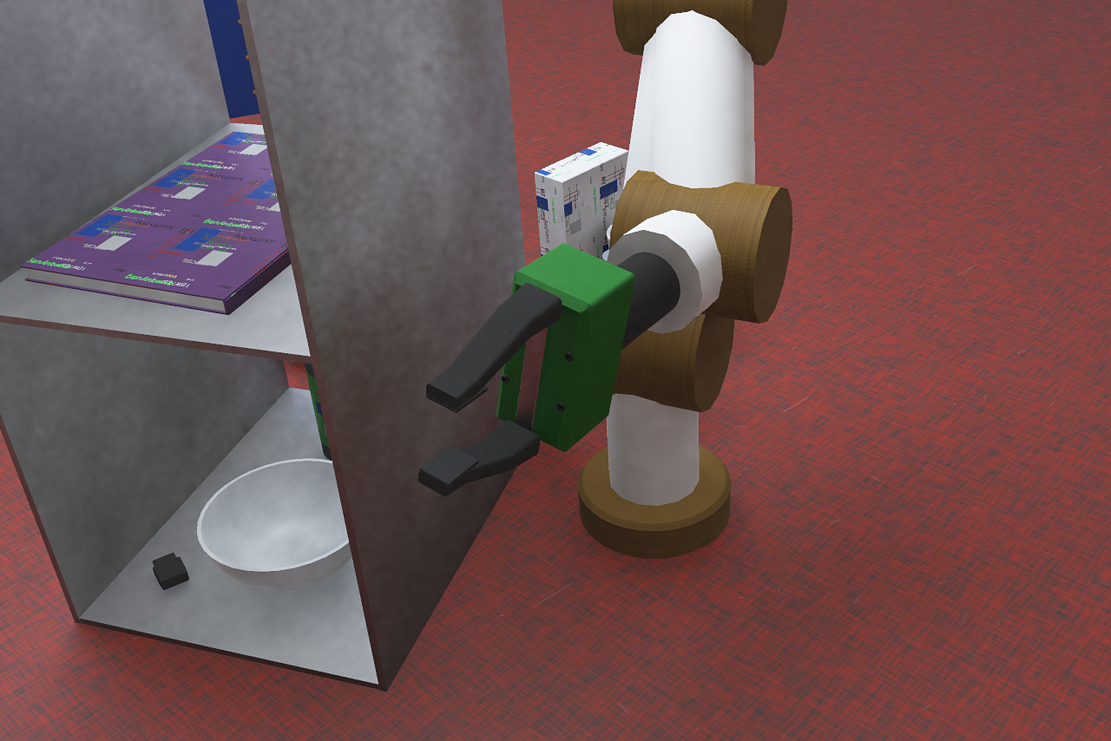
The depth of the bowl @ (278, 526) minus the depth of the book @ (182, 235) comes out to 0.161 meters.
distance from point (114, 27) to the book @ (182, 235) is roughly 0.178 meters
The estimated depth of point (737, 292) from the camera is 0.778 meters.
Between the bowl @ (278, 526) and the plug @ (169, 571), the distance is 0.089 meters.
As for the plug @ (169, 571) and point (220, 22), the farther away is point (220, 22).
Straight-line distance, point (220, 22) to point (737, 292): 0.742 meters.
Point (597, 436) has a depth from the camera of 1.066 meters.
distance from point (168, 565) to point (470, 429) is roughly 0.257 meters
